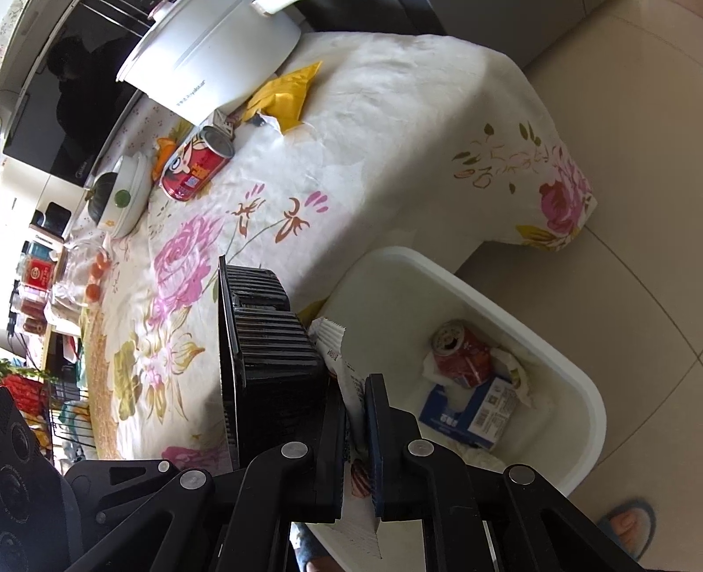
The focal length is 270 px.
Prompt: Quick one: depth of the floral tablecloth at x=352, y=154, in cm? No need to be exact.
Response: 21 centimeters

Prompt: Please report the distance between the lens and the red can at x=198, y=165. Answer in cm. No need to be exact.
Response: 30 centimeters

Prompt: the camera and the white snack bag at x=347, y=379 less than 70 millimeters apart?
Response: No

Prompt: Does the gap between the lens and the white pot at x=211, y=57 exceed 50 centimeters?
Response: No

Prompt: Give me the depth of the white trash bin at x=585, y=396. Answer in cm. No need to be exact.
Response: 14 centimeters

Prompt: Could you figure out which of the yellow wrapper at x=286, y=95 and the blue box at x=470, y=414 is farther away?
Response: The blue box

